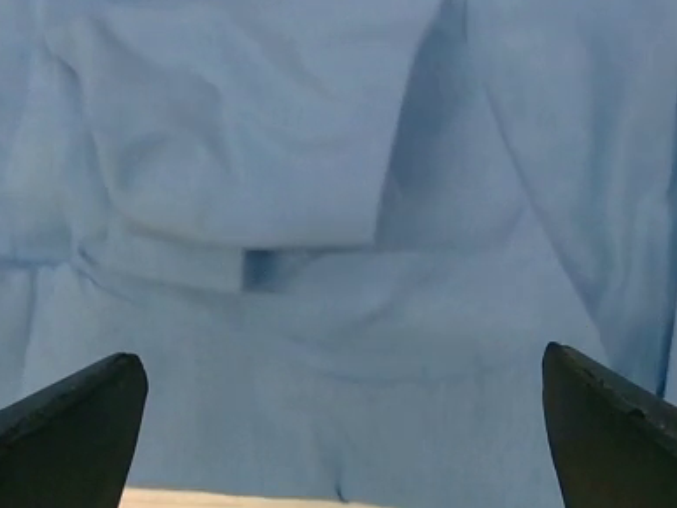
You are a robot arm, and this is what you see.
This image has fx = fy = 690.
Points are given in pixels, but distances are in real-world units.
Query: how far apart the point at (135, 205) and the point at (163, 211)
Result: Roughly 1.2cm in a straight line.
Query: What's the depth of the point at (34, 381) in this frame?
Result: 31.0cm from the camera.
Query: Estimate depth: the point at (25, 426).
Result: The camera is 10.1cm from the point at (25, 426).
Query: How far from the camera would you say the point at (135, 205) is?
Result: It's 29.9cm away.
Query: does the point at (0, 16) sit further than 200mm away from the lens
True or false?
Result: True.
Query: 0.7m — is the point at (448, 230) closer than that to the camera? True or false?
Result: True.
